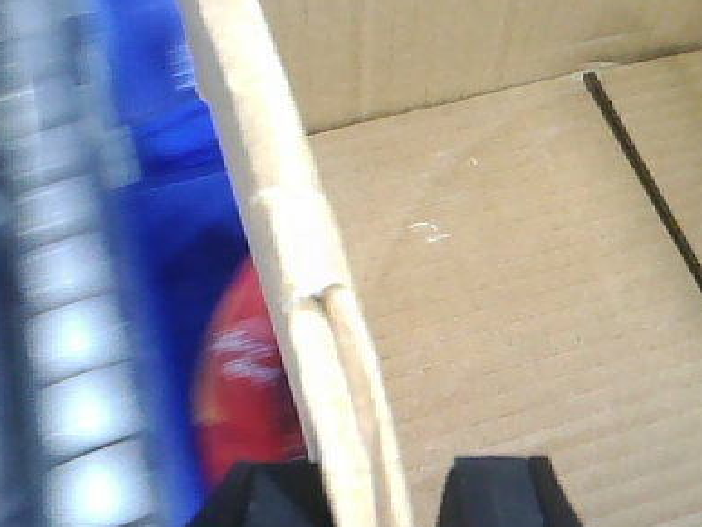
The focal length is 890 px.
> How far is the carton near column 578, row 337 from where the picture was taken? In millimetres, please. No need to be exact. Don't use digits.
three hundred nineteen millimetres
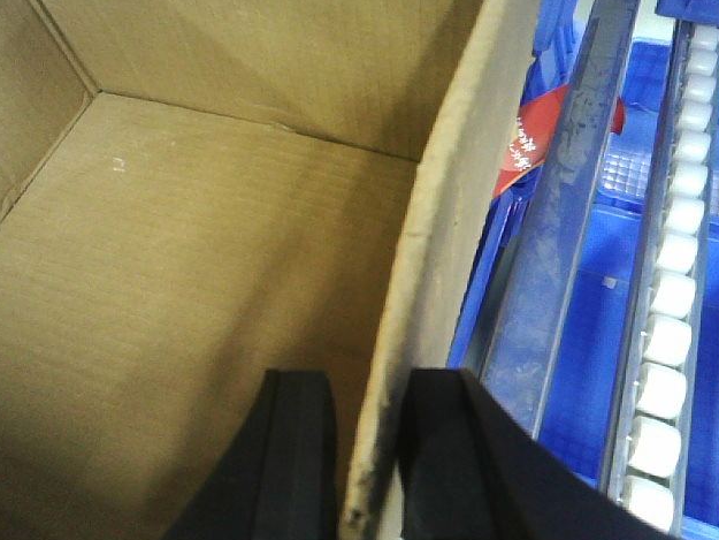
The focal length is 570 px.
> How far is the carton near column 166, row 283 from where the picture was taken? In millimetres, please. No need to be exact. Don't use digits.
three hundred seventeen millimetres
